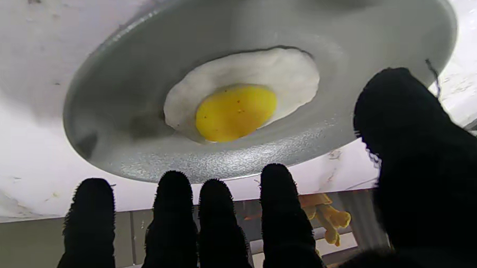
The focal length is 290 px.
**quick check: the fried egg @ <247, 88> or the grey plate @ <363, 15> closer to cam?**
the grey plate

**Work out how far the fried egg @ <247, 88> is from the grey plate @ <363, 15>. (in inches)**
approximately 2.2 in

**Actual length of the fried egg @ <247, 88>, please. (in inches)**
approximately 3.1 in

